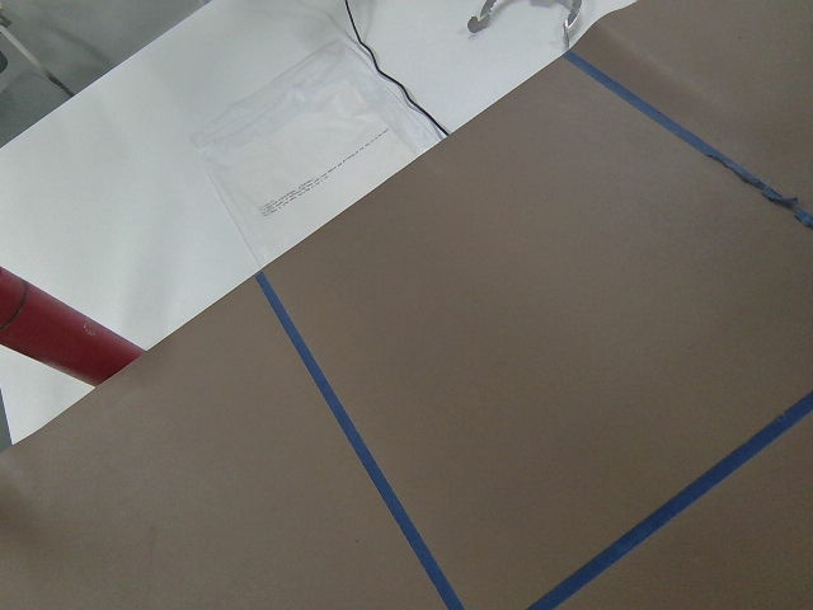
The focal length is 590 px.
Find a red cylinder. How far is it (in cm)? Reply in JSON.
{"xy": [43, 329], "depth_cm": 57.5}
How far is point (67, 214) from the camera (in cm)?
91.4
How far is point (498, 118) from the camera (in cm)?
61.3
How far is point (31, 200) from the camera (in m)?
0.95
